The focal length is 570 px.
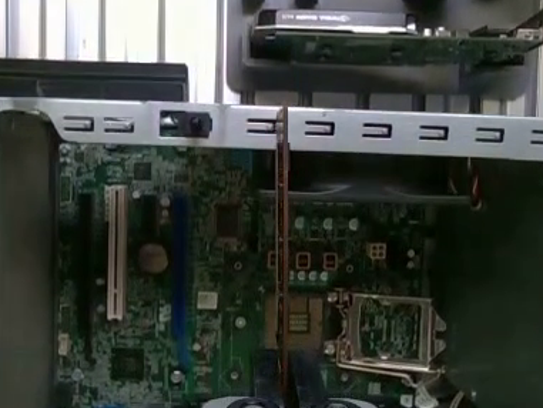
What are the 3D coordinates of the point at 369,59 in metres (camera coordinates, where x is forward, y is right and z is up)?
(0.347, 0.060, 0.089)

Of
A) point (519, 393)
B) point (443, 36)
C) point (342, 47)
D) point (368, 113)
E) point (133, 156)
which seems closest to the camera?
point (368, 113)

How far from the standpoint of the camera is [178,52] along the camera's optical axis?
371mm

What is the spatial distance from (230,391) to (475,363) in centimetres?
15.7

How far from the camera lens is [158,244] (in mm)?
367

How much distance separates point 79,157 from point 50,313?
104 mm

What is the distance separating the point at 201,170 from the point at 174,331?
4.28 inches

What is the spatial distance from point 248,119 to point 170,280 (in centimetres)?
19.0

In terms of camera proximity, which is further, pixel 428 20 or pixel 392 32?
pixel 428 20

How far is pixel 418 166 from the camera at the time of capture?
240 millimetres

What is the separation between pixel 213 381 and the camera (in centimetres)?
38.0

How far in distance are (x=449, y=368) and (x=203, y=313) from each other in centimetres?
16.0

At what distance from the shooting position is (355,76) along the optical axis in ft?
1.246

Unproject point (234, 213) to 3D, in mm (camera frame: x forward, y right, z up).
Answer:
(372, -25, -6)

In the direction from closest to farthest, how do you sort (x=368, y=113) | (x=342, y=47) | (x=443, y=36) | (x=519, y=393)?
(x=368, y=113)
(x=519, y=393)
(x=443, y=36)
(x=342, y=47)

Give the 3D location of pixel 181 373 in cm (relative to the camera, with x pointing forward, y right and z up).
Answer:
(37.8, -6.1, -11.3)

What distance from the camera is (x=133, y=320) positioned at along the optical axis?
373 millimetres

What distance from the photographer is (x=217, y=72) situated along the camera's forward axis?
0.375m

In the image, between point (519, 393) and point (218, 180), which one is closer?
point (519, 393)

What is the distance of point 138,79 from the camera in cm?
24.0

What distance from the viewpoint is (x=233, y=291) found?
1.236ft

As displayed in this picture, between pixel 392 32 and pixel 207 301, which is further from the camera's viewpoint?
pixel 207 301
